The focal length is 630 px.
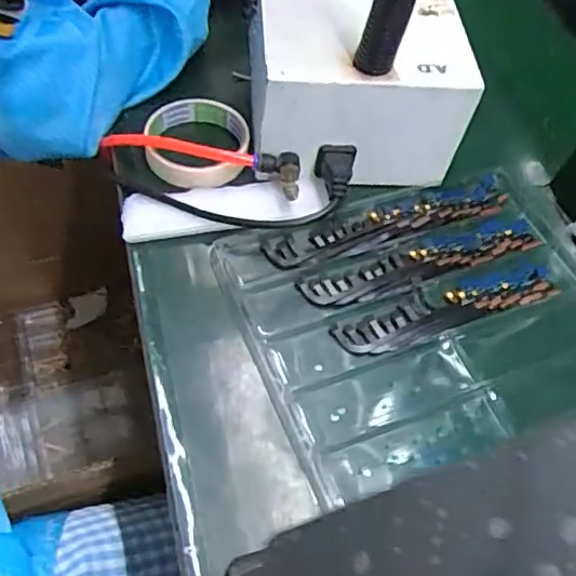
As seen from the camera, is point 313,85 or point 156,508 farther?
point 156,508

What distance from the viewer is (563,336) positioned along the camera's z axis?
45.4 centimetres

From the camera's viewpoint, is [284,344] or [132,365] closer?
[284,344]

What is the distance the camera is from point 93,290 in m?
1.003

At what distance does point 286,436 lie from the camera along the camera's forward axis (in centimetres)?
39.9

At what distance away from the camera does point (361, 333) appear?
44.4 cm

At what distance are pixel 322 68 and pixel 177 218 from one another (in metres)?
0.152

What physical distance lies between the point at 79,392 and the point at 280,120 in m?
0.558

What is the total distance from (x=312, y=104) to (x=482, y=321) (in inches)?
7.77

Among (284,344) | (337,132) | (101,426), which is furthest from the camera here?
(101,426)

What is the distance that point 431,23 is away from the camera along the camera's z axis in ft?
1.626

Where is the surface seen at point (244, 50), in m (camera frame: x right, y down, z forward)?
(-0.043, -0.235, 0.616)

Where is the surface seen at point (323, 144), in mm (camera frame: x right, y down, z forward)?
(28, -112, 489)

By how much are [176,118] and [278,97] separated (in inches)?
4.99

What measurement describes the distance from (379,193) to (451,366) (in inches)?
6.34

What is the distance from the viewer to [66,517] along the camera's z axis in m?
0.549

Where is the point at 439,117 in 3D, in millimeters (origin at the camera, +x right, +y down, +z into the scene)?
(112, -127, 472)

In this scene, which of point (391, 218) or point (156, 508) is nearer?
point (391, 218)

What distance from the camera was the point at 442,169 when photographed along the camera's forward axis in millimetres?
518

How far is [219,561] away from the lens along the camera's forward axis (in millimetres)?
355

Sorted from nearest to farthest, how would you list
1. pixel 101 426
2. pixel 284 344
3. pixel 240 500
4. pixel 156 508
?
1. pixel 240 500
2. pixel 284 344
3. pixel 156 508
4. pixel 101 426

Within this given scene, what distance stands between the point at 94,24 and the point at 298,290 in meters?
0.299

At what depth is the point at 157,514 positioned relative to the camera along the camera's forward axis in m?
0.566
